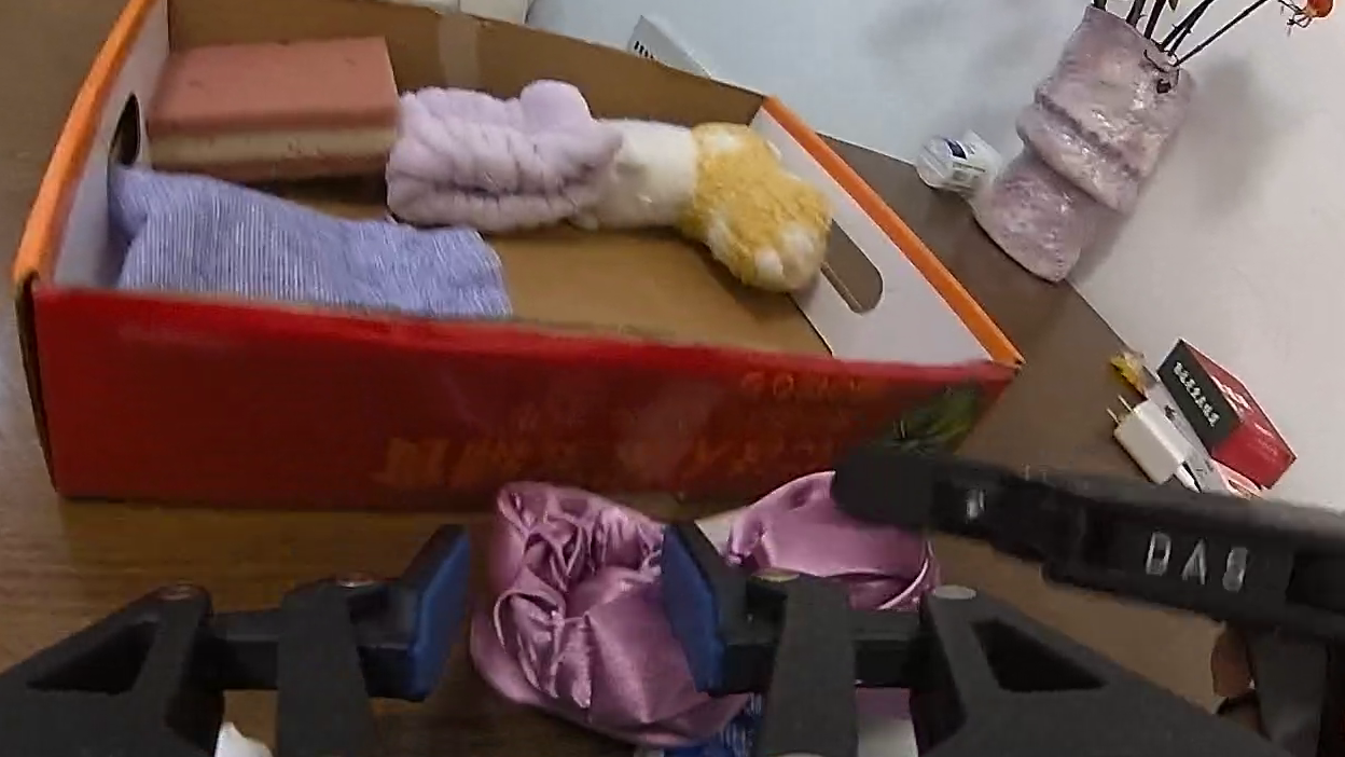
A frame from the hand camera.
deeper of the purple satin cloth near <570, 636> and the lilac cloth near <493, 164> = The lilac cloth
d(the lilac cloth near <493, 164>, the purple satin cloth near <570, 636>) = 21.2 centimetres
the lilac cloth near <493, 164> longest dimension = 9.4 centimetres
